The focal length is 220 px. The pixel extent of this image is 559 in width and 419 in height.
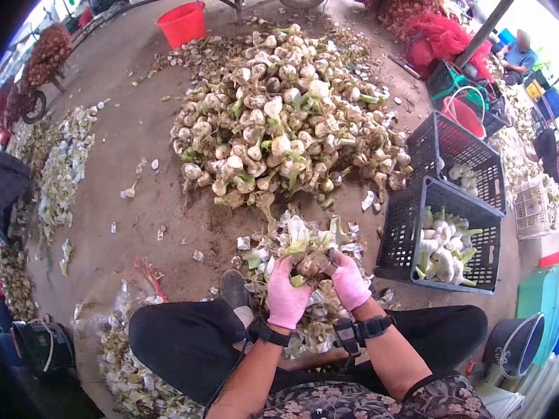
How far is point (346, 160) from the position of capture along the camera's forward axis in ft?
2.353

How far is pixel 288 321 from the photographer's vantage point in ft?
1.092

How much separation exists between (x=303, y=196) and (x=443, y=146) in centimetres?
66.5

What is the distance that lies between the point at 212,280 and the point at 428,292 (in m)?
0.786

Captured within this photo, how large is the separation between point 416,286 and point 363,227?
312 millimetres

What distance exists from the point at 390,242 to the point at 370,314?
38.8cm

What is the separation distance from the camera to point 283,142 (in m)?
0.566

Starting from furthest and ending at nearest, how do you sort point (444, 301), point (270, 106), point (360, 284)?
point (444, 301), point (270, 106), point (360, 284)

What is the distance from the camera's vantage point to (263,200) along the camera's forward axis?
0.664 meters

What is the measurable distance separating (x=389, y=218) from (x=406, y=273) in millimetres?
254

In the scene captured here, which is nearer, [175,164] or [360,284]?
[360,284]

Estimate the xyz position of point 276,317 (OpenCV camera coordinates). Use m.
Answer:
(-0.008, 0.188, 0.339)

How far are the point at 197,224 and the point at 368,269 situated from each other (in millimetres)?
600

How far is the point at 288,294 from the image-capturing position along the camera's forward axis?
0.339 metres

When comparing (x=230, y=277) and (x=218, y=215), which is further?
(x=218, y=215)

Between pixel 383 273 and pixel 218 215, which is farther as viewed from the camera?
pixel 218 215

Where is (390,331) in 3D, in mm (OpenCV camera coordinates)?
(189, 214, 291)

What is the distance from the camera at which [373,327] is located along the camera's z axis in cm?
29.7

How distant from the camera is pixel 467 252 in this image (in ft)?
1.706

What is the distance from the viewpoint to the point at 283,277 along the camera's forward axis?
1.163ft

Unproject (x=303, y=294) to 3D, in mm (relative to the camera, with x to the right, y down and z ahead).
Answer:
(39, 147, 346)

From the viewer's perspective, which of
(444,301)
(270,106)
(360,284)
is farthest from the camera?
(444,301)

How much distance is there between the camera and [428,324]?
41.2 cm
